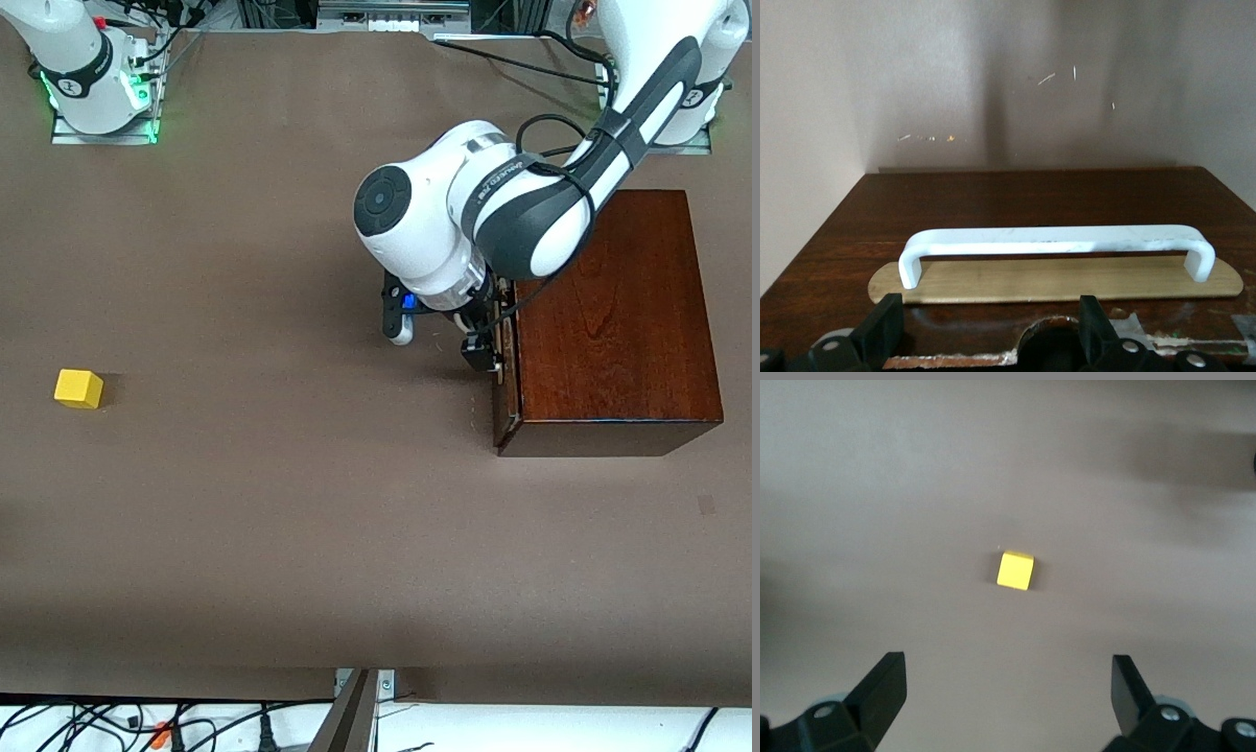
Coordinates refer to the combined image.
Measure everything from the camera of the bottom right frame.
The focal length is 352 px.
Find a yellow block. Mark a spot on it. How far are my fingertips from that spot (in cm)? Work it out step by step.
Where the fingertips would meet: at (1012, 663), depth ≈ 16.4 cm
Yellow block: at (1015, 571), depth ≈ 54.6 cm
Ahead = object depth − fingertip depth = 54.6 − 16.4 = 38.2 cm
Right of the fingertips ≈ -2.0 cm
Down from the fingertips ≈ -0.4 cm
Distance = √(ahead² + right² + down²) = √(38.2² + (-2.0)² + (-0.4)²) = 38.3 cm
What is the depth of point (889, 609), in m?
0.607
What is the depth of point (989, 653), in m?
0.613
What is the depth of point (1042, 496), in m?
0.590
